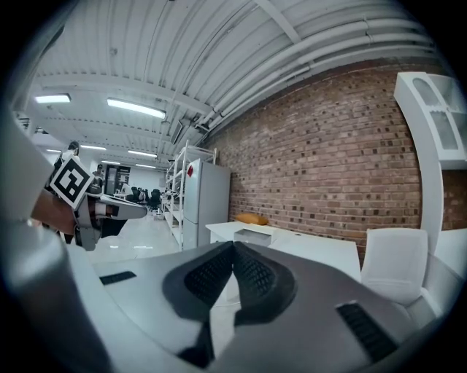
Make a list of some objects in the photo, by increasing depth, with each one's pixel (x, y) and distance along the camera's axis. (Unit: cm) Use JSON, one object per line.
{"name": "orange cushion", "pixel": [247, 218], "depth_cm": 124.1}
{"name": "white refrigerator", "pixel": [206, 199], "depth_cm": 143.8}
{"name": "white metal shelf", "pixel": [175, 178], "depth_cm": 232.4}
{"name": "black office chair", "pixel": [155, 201], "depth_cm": 509.7}

